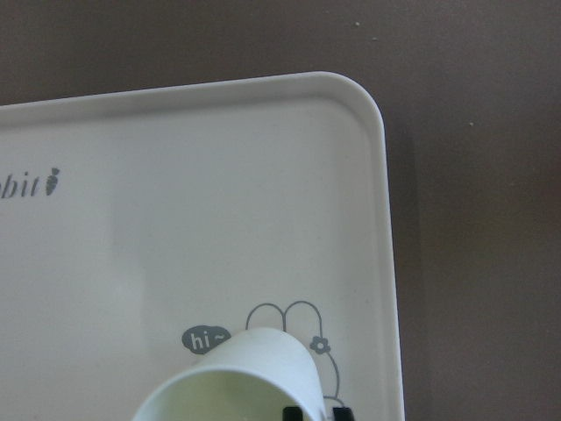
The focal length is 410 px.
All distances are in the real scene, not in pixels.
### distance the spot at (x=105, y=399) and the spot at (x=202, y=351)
6.5 cm

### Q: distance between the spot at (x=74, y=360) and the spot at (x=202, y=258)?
9.8 cm

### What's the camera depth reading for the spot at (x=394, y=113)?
22.1 cm

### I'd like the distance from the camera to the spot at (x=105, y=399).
23.4 cm

